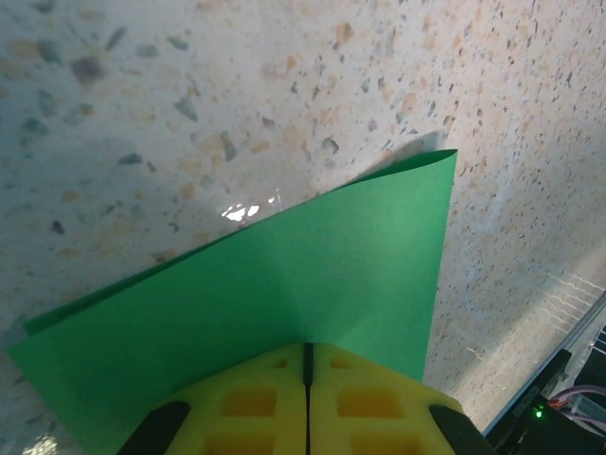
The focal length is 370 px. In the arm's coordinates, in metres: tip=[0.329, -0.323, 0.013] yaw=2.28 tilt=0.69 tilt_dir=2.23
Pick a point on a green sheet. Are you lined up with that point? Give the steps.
Green sheet: at (339, 269)
Where the gripper would land, going straight down: (303, 358)
Gap right in the picture ≈ 0.008 m
Gap up in the picture ≈ 0.025 m
Picture right, in the arm's axes = (cos(yaw), sin(yaw)) = (cos(2.28), sin(2.28)) = (-0.651, 0.759)
Picture up, in the arm's axes = (-sin(yaw), cos(yaw)) = (-0.759, -0.651)
Move = gap right · picture right + gap up · picture up = 0.008 · (-0.651, 0.759) + 0.025 · (-0.759, -0.651) = (-0.024, -0.010) m
New position = tip + move = (0.329, -0.323) + (-0.024, -0.010) = (0.305, -0.333) m
Distance to move = √((-0.024)² + (-0.010)²) = 0.026 m
Lined up (within 0.02 m)? 0.026 ≥ 0.02, so no
